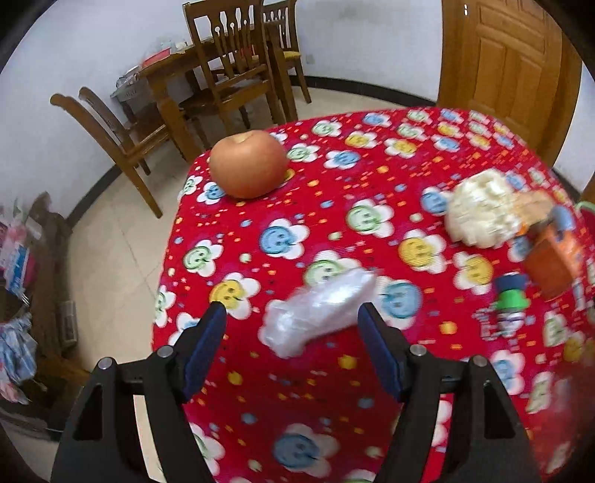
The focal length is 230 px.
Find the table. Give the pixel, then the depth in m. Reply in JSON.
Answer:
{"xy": [334, 156], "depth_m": 0.236}

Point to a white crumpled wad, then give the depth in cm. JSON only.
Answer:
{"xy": [479, 209], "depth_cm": 12.5}

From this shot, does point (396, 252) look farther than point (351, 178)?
No

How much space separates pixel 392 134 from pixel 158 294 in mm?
312

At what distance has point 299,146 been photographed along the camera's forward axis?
0.257 m

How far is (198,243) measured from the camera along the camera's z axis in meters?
0.201

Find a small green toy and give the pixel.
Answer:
(511, 297)

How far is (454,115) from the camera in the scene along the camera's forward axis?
0.262 meters

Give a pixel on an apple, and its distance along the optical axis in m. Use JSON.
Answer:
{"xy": [247, 163], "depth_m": 0.188}

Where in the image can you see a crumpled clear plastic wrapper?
(319,312)

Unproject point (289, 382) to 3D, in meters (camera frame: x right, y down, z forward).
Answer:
(-0.003, 0.086, 0.125)

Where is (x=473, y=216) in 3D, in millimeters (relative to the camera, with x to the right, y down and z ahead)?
(131, -21, 129)

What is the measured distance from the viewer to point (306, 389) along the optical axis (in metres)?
0.121

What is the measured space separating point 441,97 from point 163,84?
1.638 m

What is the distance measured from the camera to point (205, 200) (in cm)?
23.5

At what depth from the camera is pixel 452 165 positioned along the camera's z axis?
19.9 centimetres

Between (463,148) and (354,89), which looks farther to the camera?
(354,89)

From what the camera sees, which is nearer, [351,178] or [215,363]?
[215,363]

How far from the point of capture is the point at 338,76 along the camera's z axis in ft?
4.950

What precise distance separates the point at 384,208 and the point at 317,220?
59mm

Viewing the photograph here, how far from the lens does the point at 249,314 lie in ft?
0.505

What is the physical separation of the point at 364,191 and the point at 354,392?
164 millimetres
